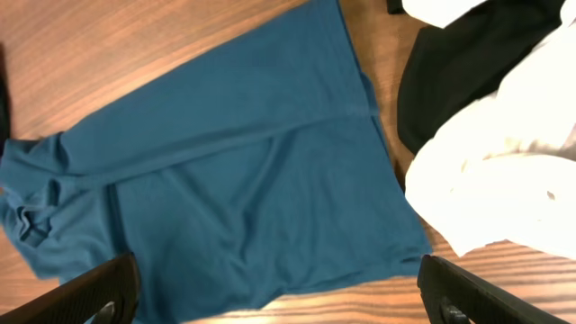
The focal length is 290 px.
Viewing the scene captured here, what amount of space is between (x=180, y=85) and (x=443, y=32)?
0.327 meters

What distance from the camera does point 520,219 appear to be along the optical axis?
26.6 cm

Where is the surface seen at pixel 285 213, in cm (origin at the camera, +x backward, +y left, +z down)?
(-38.4, -0.1, 6.9)

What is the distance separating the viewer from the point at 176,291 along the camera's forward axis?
1.506 ft

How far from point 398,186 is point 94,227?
1.628 feet

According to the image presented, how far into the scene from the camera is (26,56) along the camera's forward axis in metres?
0.508

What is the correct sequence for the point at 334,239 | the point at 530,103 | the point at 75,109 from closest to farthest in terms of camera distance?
the point at 530,103
the point at 334,239
the point at 75,109

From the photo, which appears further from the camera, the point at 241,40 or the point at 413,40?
the point at 241,40

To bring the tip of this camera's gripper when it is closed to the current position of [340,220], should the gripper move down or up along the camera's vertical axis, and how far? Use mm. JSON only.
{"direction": "down", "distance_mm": 38}

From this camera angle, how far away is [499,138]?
0.853ft

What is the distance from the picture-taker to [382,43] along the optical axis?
0.323 metres

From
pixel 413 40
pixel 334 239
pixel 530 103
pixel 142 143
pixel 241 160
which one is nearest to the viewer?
pixel 530 103

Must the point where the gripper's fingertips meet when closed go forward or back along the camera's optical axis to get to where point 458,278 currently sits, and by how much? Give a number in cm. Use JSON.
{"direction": "back", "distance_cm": 1.9}

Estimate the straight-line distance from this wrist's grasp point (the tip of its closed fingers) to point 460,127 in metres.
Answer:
0.247

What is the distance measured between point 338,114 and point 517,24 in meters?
0.173

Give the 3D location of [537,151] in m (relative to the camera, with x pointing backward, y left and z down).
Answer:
(-0.258, -0.225, -0.009)

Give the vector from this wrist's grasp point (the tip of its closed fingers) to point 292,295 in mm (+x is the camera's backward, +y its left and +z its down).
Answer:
(-302, -11, 148)

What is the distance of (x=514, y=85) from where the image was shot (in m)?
0.252

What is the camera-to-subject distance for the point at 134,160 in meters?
0.445

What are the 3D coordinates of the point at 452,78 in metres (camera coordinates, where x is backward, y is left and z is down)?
(-0.269, -0.155, -0.077)

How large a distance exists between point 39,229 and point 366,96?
23.71 inches

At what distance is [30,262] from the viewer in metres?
0.534

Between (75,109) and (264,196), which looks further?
(75,109)

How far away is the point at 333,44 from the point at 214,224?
28.6 centimetres

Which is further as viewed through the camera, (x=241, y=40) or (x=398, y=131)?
(x=241, y=40)

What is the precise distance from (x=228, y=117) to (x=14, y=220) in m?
0.473

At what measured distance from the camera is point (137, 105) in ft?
1.447
